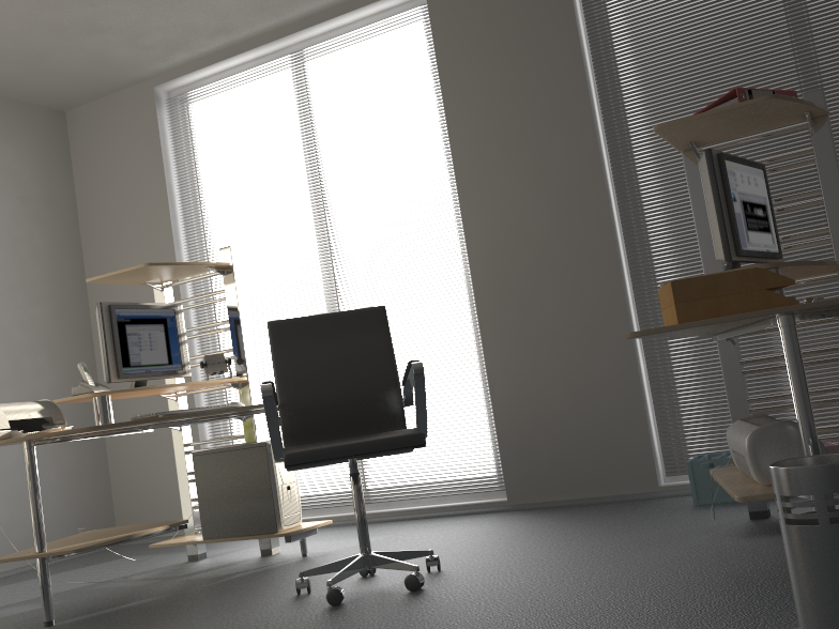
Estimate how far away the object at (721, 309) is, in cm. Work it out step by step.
Opposite edges: (662, 316), (793, 298)
Actual size ≈ 35.7 cm
Apparent size = √((793 − 662)² + (316 − 298)²) = 132 px
Focal length ≈ 950 px
Distance = focal length × actual size / apparent size = 950 × 35.7 / 132 = 256.9 cm
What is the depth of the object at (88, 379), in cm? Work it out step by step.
Opposite edges: (71, 389), (113, 389)
Actual size ≈ 18.4 cm
Apparent size = 113 − 71 = 42 px
Distance = focal length × actual size / apparent size = 950 × 18.4 / 42 = 416.2 cm
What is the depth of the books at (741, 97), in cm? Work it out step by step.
Opposite edges: (694, 113), (797, 96)
Actual size ≈ 38.3 cm
Apparent size = √((797 − 694)² + (113 − 96)²) = 104 px
Distance = focal length × actual size / apparent size = 950 × 38.3 / 104 = 349.9 cm
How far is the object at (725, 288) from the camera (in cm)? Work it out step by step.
Opposite edges: (659, 298), (791, 278)
Actual size ≈ 36.3 cm
Apparent size = √((791 − 659)² + (298 − 278)²) = 134 px
Distance = focal length × actual size / apparent size = 950 × 36.3 / 134 = 257.4 cm
